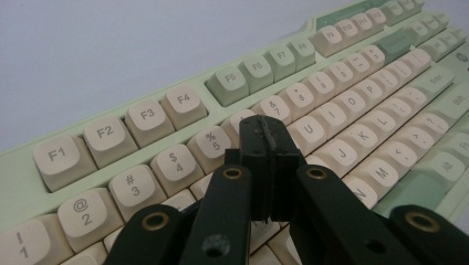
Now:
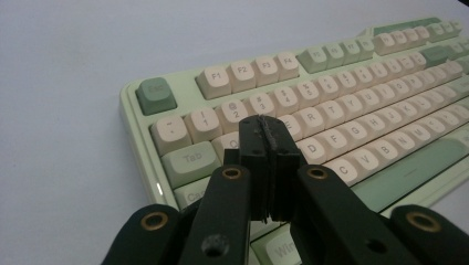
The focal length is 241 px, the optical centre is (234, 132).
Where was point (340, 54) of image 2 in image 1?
[267, 70]
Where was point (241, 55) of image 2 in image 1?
[148, 83]
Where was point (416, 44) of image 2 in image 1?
[371, 32]
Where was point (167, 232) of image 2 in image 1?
on the gripper
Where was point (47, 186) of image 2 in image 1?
out of view
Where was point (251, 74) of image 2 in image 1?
[121, 136]
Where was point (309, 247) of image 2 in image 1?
on the gripper
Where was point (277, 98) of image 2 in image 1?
[162, 170]
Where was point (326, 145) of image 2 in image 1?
hidden
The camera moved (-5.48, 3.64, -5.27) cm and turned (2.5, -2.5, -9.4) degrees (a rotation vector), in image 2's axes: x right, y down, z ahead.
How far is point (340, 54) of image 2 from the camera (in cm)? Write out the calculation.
In image 1: (267, 70)
Lens distortion: small
With the camera's turn undone = (267, 70) rotated by (-2.5, 2.5, 9.4) degrees = (286, 88)
Disparity in x = 286 − 340 = -54 px
Pixels from centre = 286 − 234 = 52 px
Depth = (focal length × move right − pixels from centre × move ahead) ÷ disparity = (241 × (-5.48) − 52 × (-5.27)) ÷ (-54) = (-1320.68 − (-274.04)) ÷ (-54) = -1046.64 ÷ (-54) = 19.4 cm
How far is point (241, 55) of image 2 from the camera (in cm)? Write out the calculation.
In image 1: (148, 83)
Lens distortion: small
With the camera's turn undone = (148, 83) rotated by (-2.5, 2.5, 9.4) degrees = (168, 82)
Disparity in x = 168 − 241 = -73 px
Pixels from centre = 168 − 234 = -66 px
Depth = (focal length × move right − pixels from centre × move ahead) ÷ disparity = (241 × (-5.48) − (-66) × (-5.27)) ÷ (-73) = (-1320.68 − 347.82) ÷ (-73) = -1668.5 ÷ (-73) = 22.9 cm
